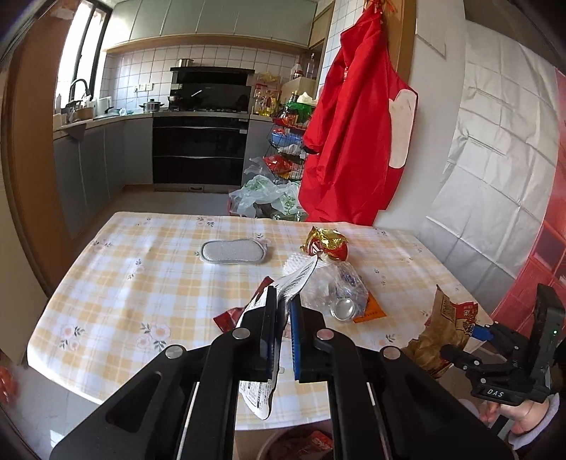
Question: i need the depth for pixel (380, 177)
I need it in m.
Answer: Estimated at 0.667 m.

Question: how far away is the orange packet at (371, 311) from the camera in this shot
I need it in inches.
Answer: Close to 16.3 in.

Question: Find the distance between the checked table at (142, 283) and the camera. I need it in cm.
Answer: Looks like 38.6 cm.

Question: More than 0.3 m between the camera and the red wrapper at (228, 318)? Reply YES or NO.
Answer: YES.

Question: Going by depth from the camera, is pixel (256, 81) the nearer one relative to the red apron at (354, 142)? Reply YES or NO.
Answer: NO.

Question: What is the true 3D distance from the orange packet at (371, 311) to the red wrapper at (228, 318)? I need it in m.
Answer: About 0.291 m apart.

